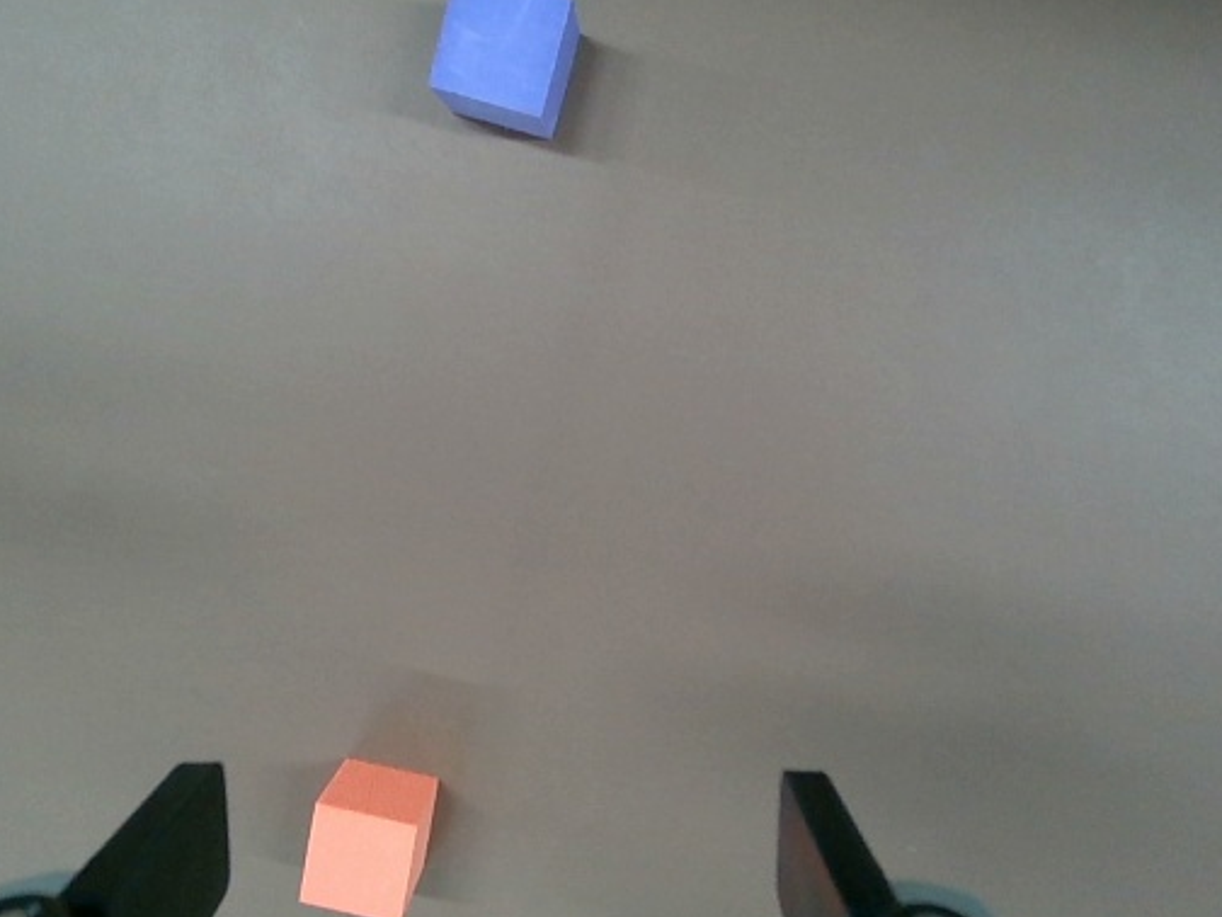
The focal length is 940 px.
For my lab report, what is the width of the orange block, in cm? Somewhere near 6.6cm.
